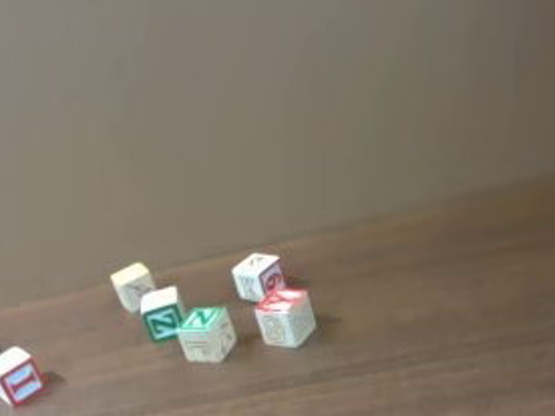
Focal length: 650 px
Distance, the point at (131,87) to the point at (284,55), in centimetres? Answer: 13.9 centimetres.
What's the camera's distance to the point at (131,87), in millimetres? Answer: 588 millimetres.
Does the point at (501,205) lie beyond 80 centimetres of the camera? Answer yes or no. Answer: No.
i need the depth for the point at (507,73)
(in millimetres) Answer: 585 millimetres.
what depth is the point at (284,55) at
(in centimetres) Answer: 57.8 centimetres.
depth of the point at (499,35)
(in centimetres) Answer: 57.2 centimetres.
